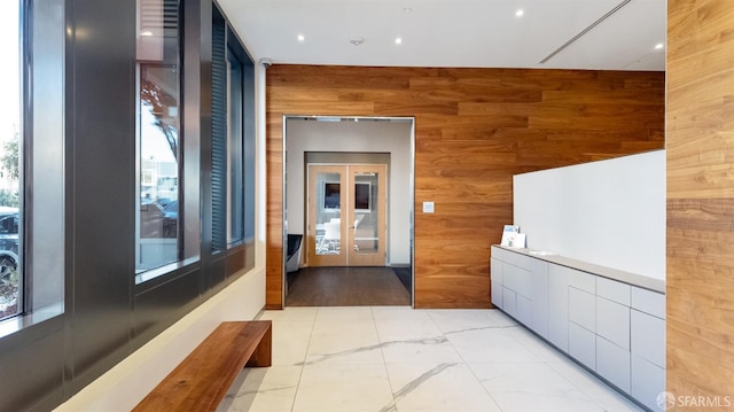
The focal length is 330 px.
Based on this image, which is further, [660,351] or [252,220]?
[252,220]

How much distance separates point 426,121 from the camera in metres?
4.59

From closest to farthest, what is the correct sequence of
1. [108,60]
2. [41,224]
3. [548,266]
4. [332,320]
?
[41,224] → [108,60] → [548,266] → [332,320]

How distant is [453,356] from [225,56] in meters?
3.71

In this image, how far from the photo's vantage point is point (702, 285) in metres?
1.38

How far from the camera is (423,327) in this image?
3875 millimetres

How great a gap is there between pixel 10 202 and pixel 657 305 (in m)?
3.47

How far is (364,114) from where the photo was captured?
4562mm

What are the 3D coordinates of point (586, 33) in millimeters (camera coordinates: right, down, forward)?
(2436, -1908, 3682)

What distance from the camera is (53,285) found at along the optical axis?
142 cm

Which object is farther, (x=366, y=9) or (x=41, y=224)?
(x=366, y=9)

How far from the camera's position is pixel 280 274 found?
4551mm

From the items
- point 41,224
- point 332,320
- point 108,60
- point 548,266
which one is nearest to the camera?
point 41,224

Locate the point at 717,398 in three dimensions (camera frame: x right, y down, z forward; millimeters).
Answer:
(1402, 771, 1328)

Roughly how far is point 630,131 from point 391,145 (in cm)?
417

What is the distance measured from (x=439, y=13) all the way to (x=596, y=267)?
110 inches

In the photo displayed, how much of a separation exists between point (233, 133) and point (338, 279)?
3299 mm

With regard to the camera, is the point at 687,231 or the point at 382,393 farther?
the point at 382,393

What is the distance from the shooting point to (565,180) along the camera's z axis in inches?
137

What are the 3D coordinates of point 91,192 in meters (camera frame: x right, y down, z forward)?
(-1.32, -0.07, 1.59)

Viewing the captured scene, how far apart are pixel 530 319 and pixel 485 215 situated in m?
1.52

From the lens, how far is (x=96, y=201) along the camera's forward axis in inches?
64.1

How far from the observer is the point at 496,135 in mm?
4652
